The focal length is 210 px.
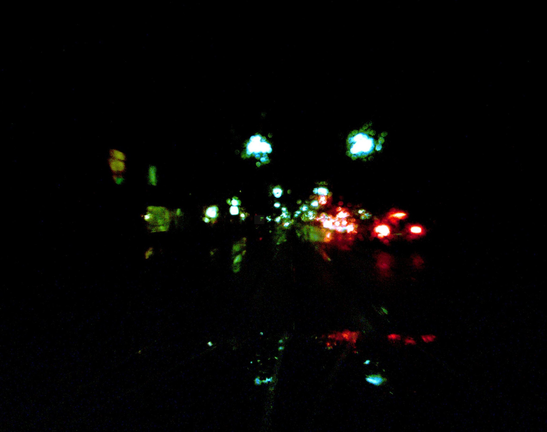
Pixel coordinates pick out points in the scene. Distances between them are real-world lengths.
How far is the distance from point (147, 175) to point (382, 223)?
19363 mm

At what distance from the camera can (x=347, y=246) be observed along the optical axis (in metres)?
12.6

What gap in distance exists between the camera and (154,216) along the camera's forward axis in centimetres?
2036

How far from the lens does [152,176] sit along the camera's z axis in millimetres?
22937

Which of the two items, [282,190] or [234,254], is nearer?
[234,254]

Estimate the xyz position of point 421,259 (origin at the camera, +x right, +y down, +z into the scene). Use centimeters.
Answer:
(710, 208, 978)

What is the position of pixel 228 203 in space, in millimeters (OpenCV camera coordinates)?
(-9094, -2536, 44533)

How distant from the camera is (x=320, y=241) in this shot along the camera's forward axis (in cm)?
1614

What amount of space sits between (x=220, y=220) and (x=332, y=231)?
20351 mm

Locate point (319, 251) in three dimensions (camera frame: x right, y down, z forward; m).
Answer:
(2.44, 1.90, 11.15)

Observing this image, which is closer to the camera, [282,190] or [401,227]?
[401,227]

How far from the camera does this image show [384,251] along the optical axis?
34.4 feet

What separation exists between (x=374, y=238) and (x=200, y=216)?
80.4ft

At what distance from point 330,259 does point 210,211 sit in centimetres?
2817

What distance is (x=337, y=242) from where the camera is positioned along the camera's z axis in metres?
15.4

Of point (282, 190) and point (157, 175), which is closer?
point (157, 175)

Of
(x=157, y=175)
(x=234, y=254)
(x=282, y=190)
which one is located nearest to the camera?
(x=234, y=254)

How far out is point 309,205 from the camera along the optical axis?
5973cm

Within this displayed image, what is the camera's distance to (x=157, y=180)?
70.0ft

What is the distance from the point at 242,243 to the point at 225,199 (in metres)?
25.8

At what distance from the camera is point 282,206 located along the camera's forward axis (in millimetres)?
58909

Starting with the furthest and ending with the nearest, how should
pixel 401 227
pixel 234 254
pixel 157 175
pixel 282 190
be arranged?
pixel 282 190 > pixel 157 175 > pixel 234 254 > pixel 401 227

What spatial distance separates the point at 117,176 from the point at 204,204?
50.0 feet
